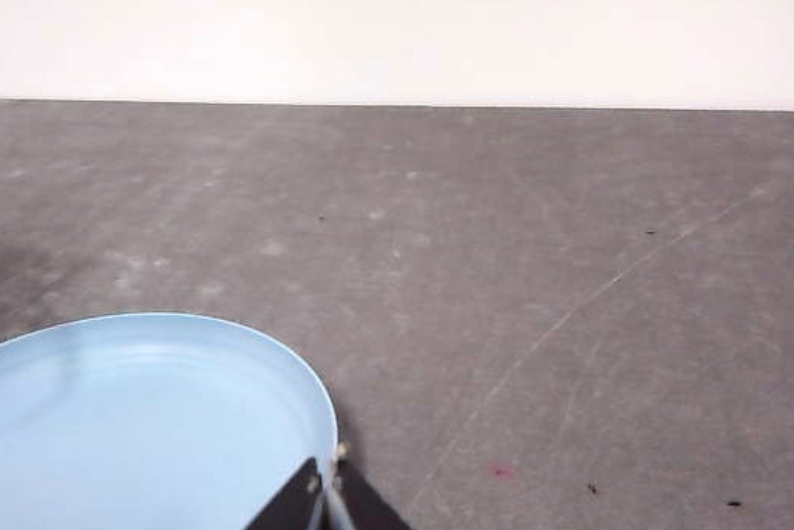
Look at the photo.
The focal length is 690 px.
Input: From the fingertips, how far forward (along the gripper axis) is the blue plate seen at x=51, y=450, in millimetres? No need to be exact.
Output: 163
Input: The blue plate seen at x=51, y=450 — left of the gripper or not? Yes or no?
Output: Yes
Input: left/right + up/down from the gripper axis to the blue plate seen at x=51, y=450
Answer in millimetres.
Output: left by 124, down by 89
